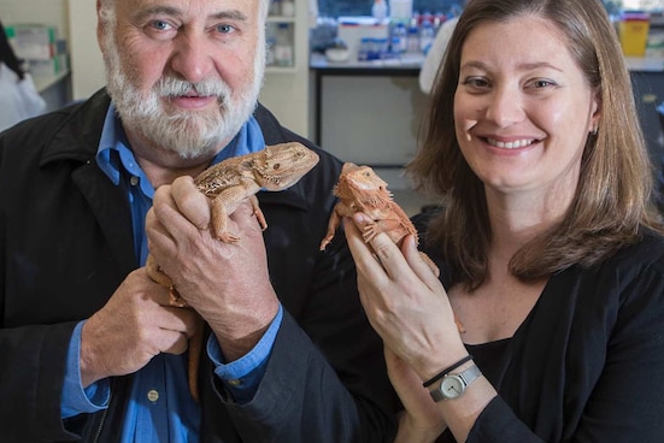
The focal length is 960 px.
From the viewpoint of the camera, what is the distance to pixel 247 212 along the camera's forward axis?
1.37 metres

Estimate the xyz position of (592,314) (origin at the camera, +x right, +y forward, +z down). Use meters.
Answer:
(0.39, 1.44, 0.14)

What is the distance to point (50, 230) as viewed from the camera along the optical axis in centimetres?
151

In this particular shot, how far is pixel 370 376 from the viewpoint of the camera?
1.54m

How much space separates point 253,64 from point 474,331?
1.86 feet

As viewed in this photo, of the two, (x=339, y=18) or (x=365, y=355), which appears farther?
(x=339, y=18)

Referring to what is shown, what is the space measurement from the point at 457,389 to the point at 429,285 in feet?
0.50

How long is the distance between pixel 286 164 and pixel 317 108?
571cm

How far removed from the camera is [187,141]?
1.50 m

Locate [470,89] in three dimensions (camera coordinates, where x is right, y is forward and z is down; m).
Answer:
(0.22, 1.51, -0.21)

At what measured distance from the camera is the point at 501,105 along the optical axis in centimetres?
144

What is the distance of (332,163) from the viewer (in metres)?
1.63

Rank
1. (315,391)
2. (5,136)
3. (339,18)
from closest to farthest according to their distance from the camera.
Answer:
1. (315,391)
2. (5,136)
3. (339,18)

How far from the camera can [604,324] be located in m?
1.43

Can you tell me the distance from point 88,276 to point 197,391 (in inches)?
9.9

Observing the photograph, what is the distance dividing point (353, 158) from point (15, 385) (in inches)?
240

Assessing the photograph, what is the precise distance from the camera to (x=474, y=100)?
1492mm

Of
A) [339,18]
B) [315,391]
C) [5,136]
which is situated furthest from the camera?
[339,18]

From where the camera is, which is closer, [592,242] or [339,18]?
[592,242]

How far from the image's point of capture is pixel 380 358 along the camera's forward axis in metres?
1.56

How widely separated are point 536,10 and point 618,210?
348mm

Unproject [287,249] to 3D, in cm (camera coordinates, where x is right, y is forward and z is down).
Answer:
(-7, 153, 5)
